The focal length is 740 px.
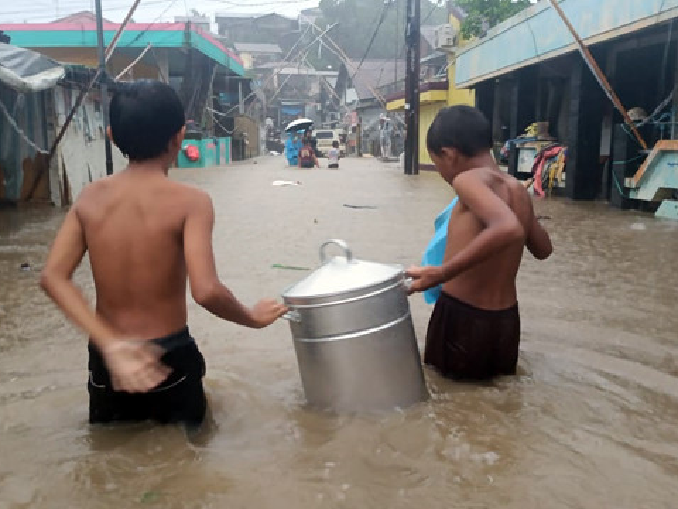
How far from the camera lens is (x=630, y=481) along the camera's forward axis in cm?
237

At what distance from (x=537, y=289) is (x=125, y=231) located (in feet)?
13.0

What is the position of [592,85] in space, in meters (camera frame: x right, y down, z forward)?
(4.50, -3.00, 13.38)

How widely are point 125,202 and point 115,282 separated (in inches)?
10.0

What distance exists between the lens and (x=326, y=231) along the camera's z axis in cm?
899

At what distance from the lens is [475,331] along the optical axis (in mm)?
3106

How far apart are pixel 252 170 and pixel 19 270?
1817cm

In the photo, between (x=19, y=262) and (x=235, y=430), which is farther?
(x=19, y=262)

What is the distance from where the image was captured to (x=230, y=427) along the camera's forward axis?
111 inches

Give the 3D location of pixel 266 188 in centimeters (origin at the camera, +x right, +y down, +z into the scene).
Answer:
(-159, -143, 1607)

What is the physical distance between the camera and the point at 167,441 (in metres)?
2.47

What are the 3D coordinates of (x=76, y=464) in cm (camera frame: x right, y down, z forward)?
(-86, 69, 239)

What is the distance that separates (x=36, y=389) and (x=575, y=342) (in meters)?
2.79

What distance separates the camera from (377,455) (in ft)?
8.19

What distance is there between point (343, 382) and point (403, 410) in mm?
271

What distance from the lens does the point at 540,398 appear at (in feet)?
10.3

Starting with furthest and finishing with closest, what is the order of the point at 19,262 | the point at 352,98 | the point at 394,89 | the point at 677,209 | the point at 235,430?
the point at 352,98
the point at 394,89
the point at 677,209
the point at 19,262
the point at 235,430

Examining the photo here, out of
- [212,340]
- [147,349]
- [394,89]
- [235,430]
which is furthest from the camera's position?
[394,89]

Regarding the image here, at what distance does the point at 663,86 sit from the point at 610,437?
11.3 metres

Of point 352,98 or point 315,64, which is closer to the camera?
point 352,98

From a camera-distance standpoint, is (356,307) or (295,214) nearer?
(356,307)

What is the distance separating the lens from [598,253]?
7278 millimetres

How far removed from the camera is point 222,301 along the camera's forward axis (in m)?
2.16
